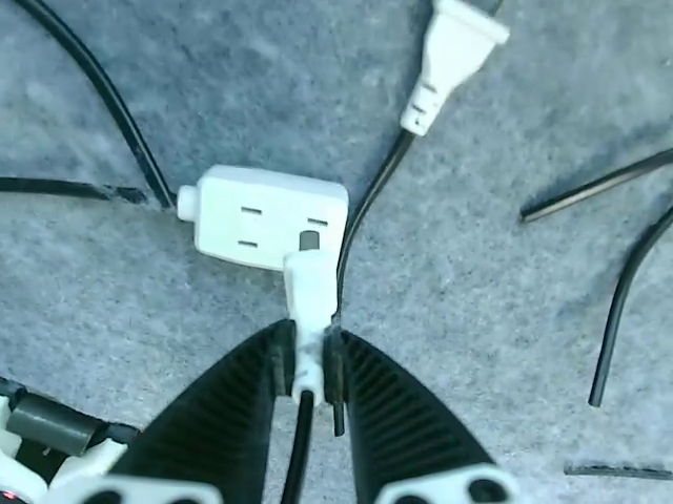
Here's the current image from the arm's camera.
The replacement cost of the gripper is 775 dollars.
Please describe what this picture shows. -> A black gripper holds a white plug at a white outlet block on a mottled grey surface, with black cables lying around it.
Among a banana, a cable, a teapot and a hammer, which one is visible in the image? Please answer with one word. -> Cable
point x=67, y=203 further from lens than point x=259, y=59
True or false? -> True.
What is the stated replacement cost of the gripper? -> 775 dollars
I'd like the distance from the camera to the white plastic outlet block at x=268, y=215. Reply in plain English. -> Depth: 0.156 meters.
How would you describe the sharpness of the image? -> Somewhat soft and slightly blurry
